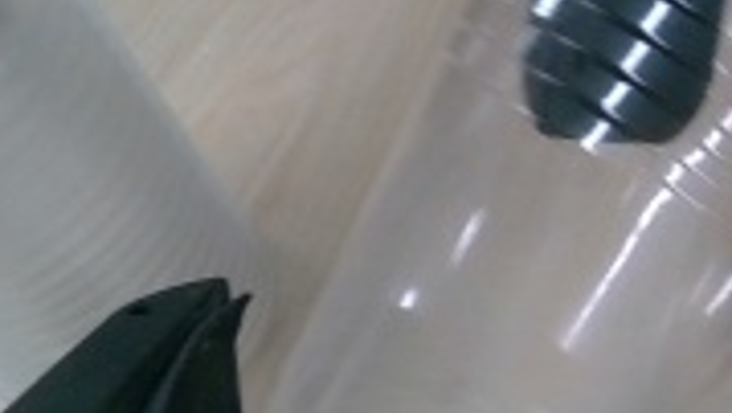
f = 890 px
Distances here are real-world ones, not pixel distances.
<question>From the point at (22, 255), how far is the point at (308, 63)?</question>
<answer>Around 134 mm, point to point.</answer>
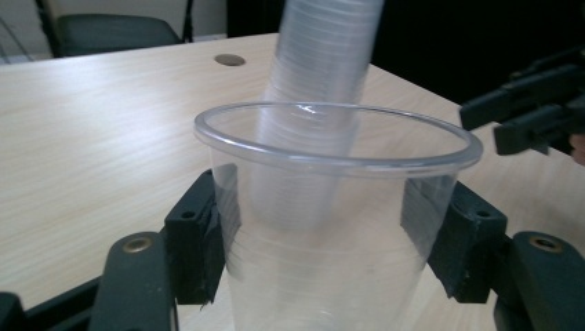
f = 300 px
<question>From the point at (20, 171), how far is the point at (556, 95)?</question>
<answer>Around 430 mm, point to point.</answer>
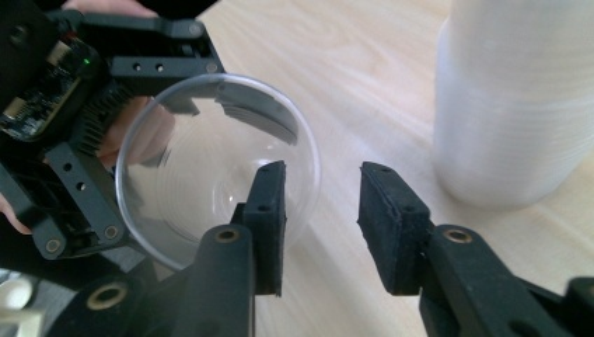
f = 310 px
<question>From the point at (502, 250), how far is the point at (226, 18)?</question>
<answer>Around 396 mm, point to point.</answer>
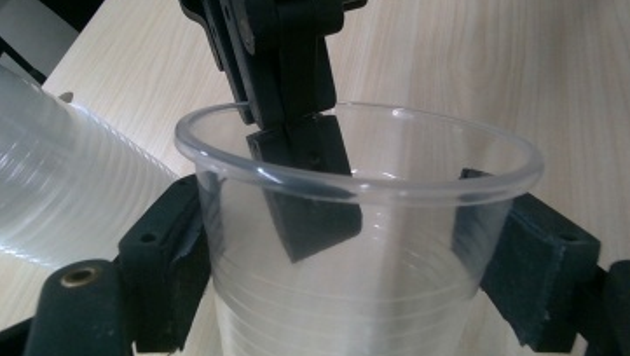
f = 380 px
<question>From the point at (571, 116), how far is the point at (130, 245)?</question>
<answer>Around 186 mm, point to point.</answer>
